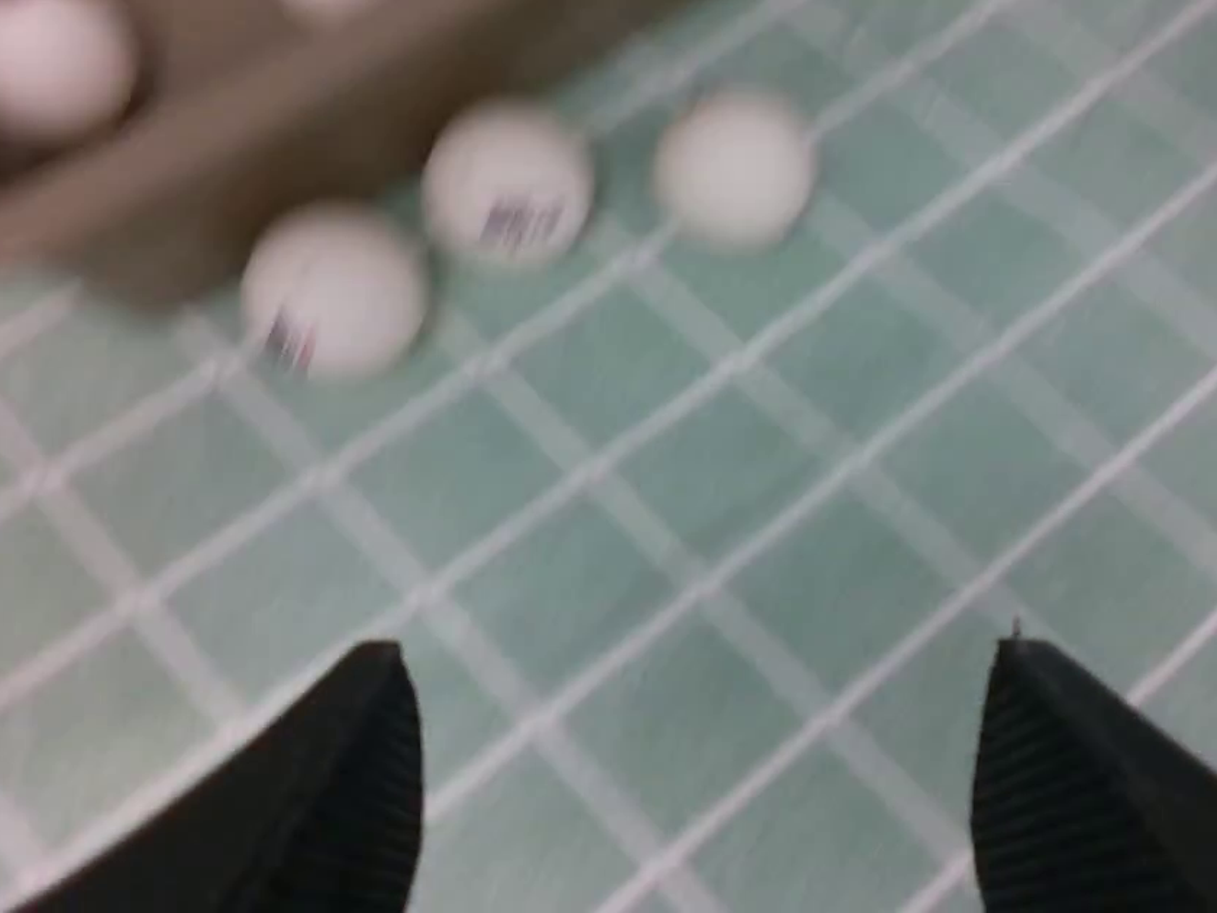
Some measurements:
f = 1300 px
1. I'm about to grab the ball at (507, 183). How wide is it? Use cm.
3.9 cm.
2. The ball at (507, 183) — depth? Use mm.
289 mm.
